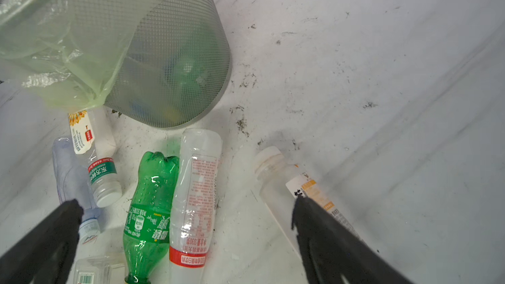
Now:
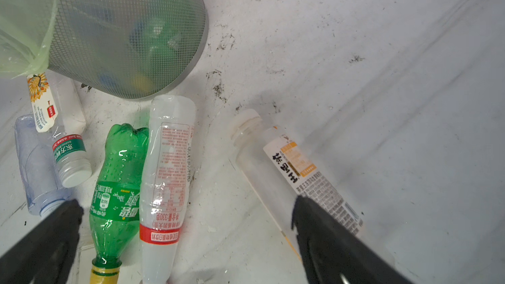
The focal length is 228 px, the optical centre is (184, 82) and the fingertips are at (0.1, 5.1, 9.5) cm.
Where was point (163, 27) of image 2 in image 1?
[192, 66]
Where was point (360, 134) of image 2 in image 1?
[374, 176]
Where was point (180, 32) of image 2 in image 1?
[207, 71]
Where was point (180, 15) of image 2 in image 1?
[208, 55]
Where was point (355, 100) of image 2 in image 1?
[369, 143]
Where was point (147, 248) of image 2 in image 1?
[176, 270]
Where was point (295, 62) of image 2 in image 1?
[313, 104]
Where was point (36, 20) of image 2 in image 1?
[104, 71]
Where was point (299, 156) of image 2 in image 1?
[318, 193]
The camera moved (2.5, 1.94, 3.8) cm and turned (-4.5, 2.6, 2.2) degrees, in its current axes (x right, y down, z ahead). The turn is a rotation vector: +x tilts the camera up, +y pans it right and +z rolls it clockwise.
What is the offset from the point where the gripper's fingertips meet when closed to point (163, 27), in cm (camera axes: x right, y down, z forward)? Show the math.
In image 1: (192, 66)
Lens distortion: small, but non-square pixels can throw off triangulation
Estimated depth ≈ 26.3 cm
Right of the camera ≈ -2.5 cm
Down from the camera ≈ -5.9 cm
Offset = (right, down, depth) - fingertips = (-2.5, -5.9, 26.3) - (0.1, 5.1, 9.5) = (-2.6, -11.0, 16.8) cm
Between the fingers? no
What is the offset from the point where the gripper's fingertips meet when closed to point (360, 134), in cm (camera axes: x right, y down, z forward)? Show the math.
In image 1: (374, 176)
Lens distortion: small, but non-square pixels can throw off triangulation
Estimated depth ≈ 22.5 cm
Right of the camera ≈ 17.4 cm
Down from the camera ≈ 4.8 cm
Offset = (right, down, depth) - fingertips = (17.4, 4.8, 22.5) - (0.1, 5.1, 9.5) = (17.3, -0.3, 13.0) cm
Between the fingers? no
